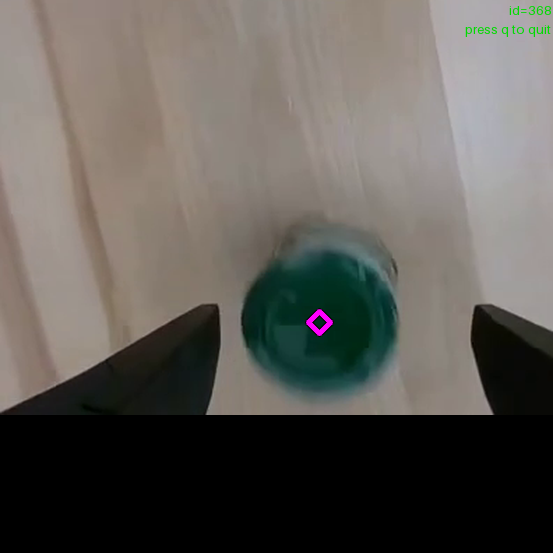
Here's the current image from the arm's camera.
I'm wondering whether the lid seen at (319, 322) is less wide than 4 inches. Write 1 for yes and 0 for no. 1
